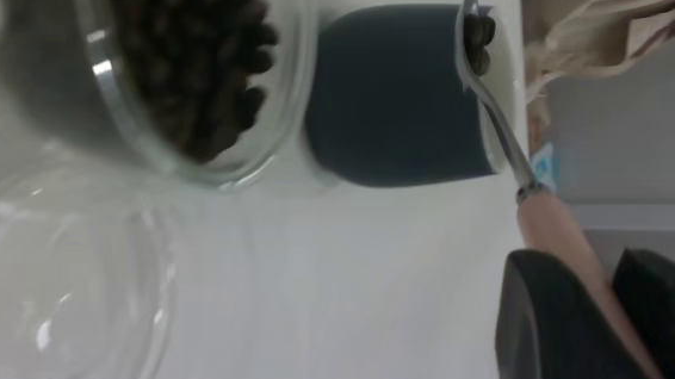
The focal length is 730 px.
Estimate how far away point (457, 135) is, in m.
0.32
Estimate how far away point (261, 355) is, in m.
0.33
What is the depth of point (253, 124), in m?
0.18
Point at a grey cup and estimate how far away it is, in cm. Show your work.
Position in the image: (395, 100)
Edge pixels: (378, 7), (404, 186)
Apparent size = sqrt((404 - 378)^2 + (186 - 7)^2) = 181 px
True size ≈ 8.8 cm
Distance = focal length * true size / apparent size = 730 * 8.8 / 181 = 35.5 cm
